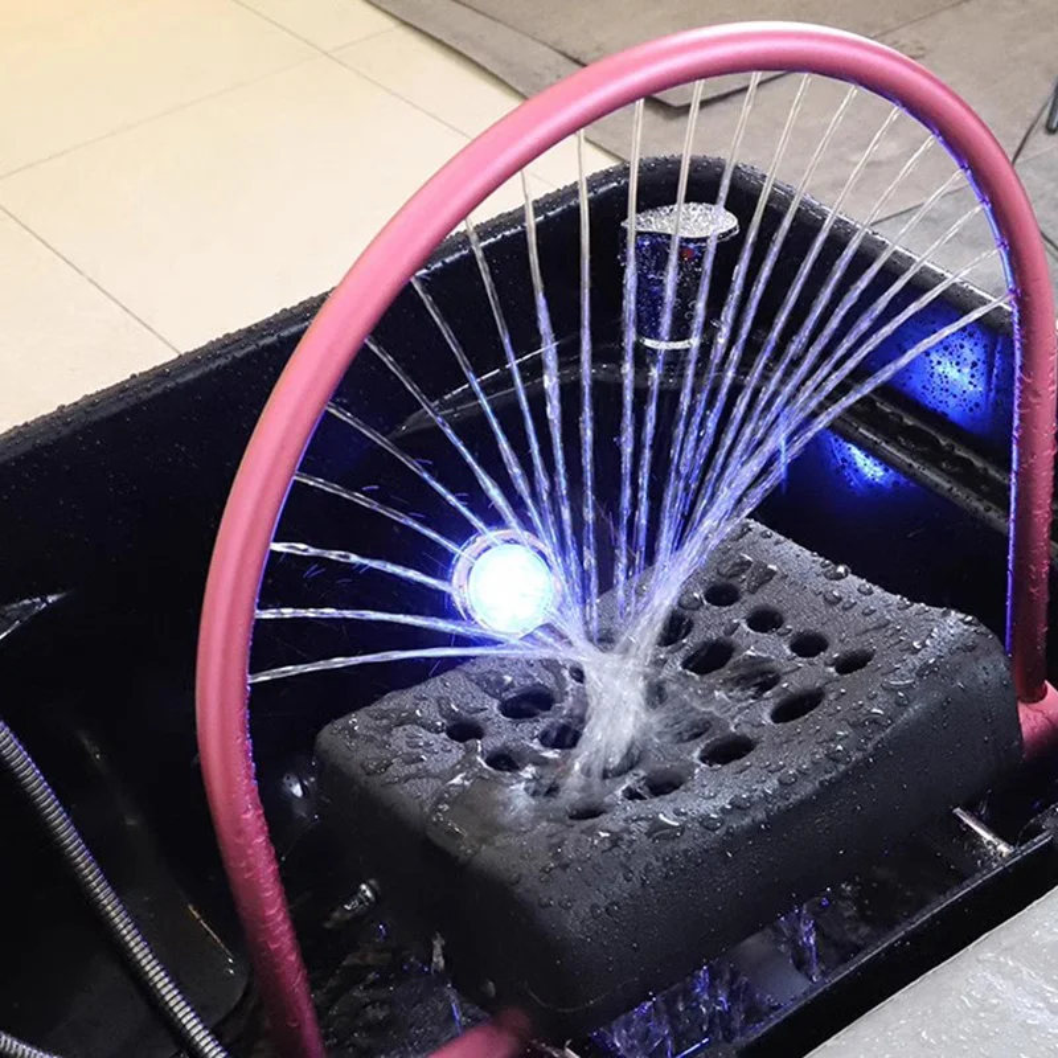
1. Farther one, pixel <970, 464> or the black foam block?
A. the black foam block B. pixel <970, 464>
B
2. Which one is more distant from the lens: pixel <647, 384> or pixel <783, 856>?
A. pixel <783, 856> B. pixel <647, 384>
B
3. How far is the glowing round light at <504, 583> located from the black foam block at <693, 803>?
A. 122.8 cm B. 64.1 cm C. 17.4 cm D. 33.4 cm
C
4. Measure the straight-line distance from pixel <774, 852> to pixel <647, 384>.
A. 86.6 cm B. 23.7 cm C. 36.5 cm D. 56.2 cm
C
